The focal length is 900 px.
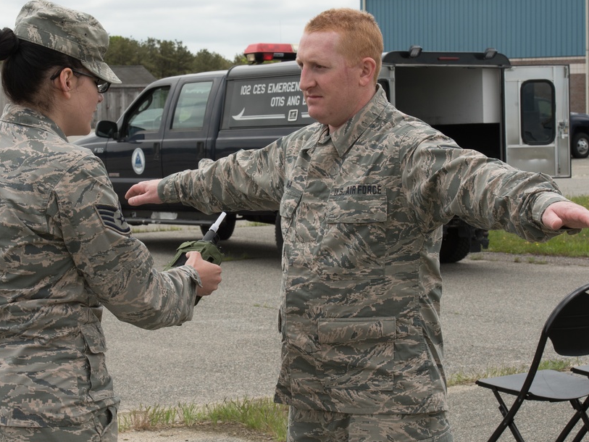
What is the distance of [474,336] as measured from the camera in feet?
23.1

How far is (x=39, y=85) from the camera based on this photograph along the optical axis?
96.8 inches

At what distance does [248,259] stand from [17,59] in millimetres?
8643

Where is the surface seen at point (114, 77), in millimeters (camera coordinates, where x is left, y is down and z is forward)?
(535, -427, 2653)

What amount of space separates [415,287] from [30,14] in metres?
1.37

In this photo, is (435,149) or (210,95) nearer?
(435,149)

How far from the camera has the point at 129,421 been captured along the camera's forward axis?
4.89 metres

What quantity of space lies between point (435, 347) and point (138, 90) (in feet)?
143

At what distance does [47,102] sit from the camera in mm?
2472

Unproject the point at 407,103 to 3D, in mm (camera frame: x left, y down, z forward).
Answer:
(-1387, -1446, 11046)

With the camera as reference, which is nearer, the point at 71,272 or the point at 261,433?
the point at 71,272

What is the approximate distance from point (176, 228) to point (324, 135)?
1151cm

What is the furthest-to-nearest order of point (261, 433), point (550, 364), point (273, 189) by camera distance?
point (550, 364), point (261, 433), point (273, 189)

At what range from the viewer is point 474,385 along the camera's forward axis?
18.4 feet

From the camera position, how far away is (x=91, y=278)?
2.37 metres

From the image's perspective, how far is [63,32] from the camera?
246cm

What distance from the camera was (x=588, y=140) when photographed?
27.9 metres

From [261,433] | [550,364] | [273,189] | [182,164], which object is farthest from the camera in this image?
[182,164]

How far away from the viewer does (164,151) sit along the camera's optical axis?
11.0m

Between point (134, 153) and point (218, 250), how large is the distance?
28.4ft

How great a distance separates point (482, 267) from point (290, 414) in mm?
7868

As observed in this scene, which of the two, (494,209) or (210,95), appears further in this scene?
(210,95)

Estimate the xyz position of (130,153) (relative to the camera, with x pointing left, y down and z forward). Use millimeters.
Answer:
(2094, -854, 11378)
